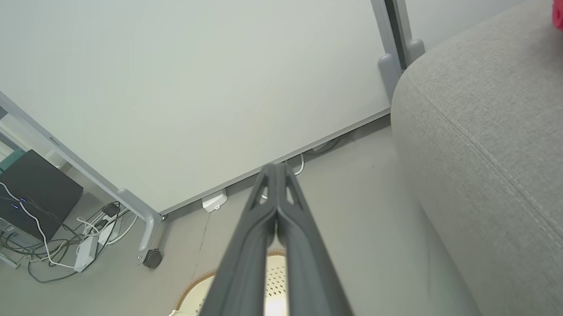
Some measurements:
### camera to point <234, 145> distance pls
Answer in a sentence.
Judging by eye, point <234, 145> is 0.804 m from the camera.

### For my depth test, please say which of point <74, 204> and point <365, 12> is the farther object. Answer in a sentence.
Measured from the camera, the farther of point <74, 204> and point <365, 12> is point <74, 204>.

### Checking: how far is point <536, 238> from my camera right now? Answer in a sentence.
Point <536, 238> lies at roughly 0.179 m from the camera.

### Can you tell me whether point <37, 290> or point <1, 76> is closer to the camera? Answer in a sentence.
Between point <37, 290> and point <1, 76>, the lens is nearest to point <1, 76>.

